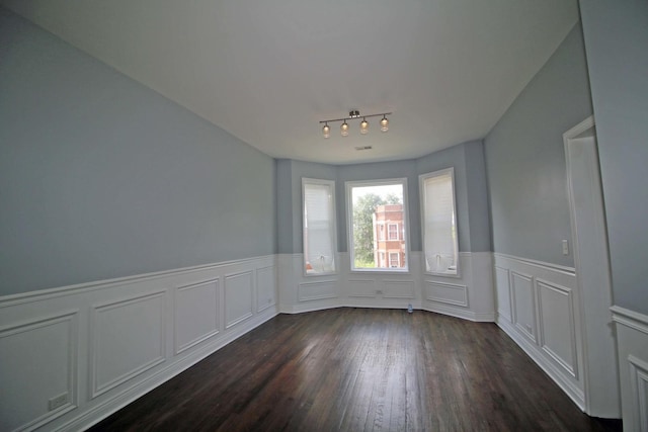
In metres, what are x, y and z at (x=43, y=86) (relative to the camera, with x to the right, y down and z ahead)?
(-1.86, -0.86, 1.98)

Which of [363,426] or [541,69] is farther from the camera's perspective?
[541,69]

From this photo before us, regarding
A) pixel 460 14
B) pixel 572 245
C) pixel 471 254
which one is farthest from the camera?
pixel 471 254

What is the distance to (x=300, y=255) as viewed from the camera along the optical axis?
212 inches

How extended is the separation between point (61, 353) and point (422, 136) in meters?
4.44

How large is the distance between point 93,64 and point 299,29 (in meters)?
1.62

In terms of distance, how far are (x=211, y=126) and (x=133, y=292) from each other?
6.83ft

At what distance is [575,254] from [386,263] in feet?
11.7

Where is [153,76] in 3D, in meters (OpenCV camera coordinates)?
(-1.47, -1.21, 2.59)

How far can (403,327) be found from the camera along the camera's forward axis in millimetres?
4344

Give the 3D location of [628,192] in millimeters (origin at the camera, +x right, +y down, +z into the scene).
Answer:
(1377, -105, 1355)

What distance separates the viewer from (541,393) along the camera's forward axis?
8.11 ft

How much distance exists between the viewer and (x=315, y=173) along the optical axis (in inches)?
223

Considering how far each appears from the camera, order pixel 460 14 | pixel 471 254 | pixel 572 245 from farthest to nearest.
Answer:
1. pixel 471 254
2. pixel 572 245
3. pixel 460 14

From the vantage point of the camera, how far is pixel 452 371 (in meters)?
2.90

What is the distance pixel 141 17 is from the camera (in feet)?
6.22

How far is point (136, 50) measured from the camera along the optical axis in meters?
2.22

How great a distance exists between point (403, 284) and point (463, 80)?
12.1 ft

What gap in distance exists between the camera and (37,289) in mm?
1898

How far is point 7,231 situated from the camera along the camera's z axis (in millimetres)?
1773

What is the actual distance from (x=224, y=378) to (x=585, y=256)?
321 centimetres

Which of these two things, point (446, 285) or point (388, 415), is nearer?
point (388, 415)
